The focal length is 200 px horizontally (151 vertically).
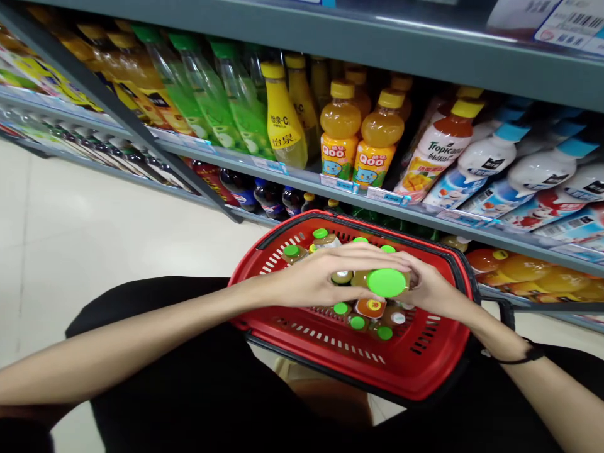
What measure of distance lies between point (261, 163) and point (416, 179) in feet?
0.998

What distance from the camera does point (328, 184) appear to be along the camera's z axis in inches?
15.39

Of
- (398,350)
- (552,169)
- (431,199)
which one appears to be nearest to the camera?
(552,169)

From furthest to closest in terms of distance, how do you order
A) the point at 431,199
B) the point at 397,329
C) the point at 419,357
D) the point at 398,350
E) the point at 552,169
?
the point at 397,329 > the point at 398,350 > the point at 419,357 > the point at 431,199 > the point at 552,169

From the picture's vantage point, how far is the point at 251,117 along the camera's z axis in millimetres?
353

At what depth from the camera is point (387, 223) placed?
0.510 m

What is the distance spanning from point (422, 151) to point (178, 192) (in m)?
0.960

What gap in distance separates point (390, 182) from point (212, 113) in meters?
0.356

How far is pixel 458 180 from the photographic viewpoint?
24.9 cm

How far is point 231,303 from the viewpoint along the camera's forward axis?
22.8cm

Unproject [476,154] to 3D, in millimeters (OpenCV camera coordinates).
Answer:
(225, -124, 214)

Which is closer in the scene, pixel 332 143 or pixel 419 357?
pixel 332 143

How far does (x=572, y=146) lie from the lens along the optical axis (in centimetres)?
15.8

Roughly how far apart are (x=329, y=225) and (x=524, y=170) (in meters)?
0.426

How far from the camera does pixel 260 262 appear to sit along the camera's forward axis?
1.661 feet

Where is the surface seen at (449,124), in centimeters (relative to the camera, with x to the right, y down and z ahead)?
(17.8, -16.5, 20.7)

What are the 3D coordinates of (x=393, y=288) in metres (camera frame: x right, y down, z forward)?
(0.095, 0.087, 0.194)

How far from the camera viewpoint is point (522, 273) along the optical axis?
1.355 feet

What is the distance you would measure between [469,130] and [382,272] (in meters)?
0.252

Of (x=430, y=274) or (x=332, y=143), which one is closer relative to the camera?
(x=430, y=274)

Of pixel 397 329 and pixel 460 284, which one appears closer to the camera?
pixel 460 284

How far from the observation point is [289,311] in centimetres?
59.7

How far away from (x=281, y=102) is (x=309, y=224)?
0.365 m
